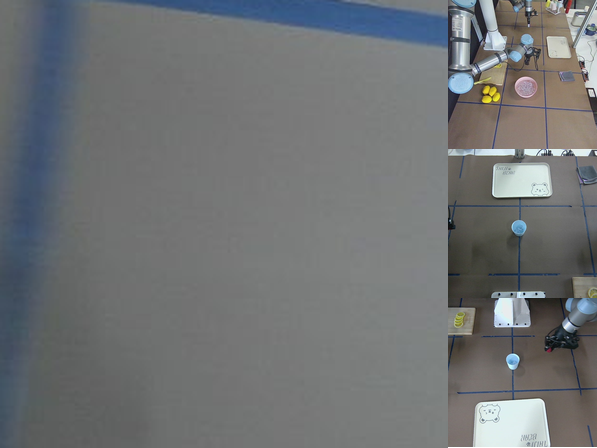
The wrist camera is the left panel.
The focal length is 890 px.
i need the depth for the spot at (437, 383)
Measure in millimetres.

~266 mm.

In this image, is the spot at (307, 94) over 410 mm away from the camera? Reply YES or NO.

NO.

What's the depth of the spot at (387, 108) in this frame in millimetres?

~276 mm.

Distance of the spot at (102, 315) from the lens in millimetres?

~258 mm.

What's the distance from my viewpoint to the spot at (14, 165) in millimetres?

~260 mm.

Distance of the spot at (146, 201) relative to the spot at (102, 315) in millimetres?

~35 mm.

the depth at the spot at (286, 100) in millimetres?

~272 mm.

How far back from the lens is the spot at (146, 201) in millimetres?

~263 mm.

